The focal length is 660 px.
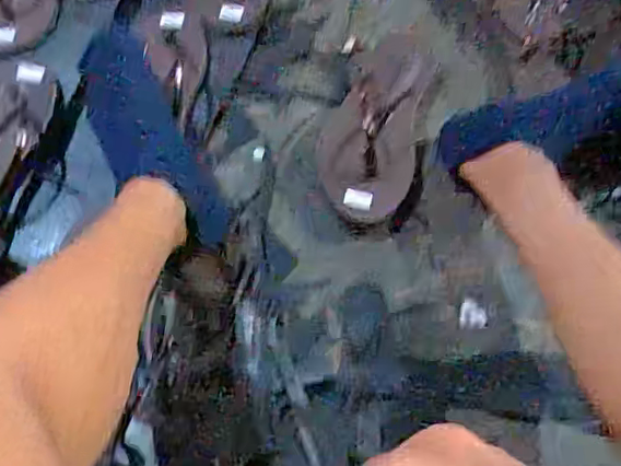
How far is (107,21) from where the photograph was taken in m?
0.674

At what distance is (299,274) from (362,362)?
9.6cm

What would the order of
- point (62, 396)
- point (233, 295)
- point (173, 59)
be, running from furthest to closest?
point (173, 59), point (233, 295), point (62, 396)

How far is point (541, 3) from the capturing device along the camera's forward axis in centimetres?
70.5

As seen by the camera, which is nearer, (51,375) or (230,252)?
(51,375)

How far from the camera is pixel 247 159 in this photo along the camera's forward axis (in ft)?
2.085

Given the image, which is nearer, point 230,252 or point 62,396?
point 62,396

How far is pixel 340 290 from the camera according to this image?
1.903ft

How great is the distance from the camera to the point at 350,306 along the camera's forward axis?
575 millimetres

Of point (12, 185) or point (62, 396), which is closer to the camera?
point (62, 396)

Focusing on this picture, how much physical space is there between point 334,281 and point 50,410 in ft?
1.151

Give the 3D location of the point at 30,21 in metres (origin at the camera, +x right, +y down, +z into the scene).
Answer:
(-0.281, -0.212, 0.658)

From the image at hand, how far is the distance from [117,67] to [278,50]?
0.548 ft

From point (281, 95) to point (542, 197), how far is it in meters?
0.273

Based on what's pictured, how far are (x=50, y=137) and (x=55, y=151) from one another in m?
0.015

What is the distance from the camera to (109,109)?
62.7cm

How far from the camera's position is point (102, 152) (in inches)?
23.93

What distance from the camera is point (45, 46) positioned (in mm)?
647

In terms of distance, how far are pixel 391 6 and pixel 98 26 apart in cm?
31.2

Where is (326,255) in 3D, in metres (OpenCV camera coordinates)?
(0.014, 0.020, 0.596)

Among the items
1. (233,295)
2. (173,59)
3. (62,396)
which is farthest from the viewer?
(173,59)

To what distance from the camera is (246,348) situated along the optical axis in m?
0.537

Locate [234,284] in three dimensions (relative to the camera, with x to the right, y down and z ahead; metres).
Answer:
(-0.066, 0.045, 0.568)
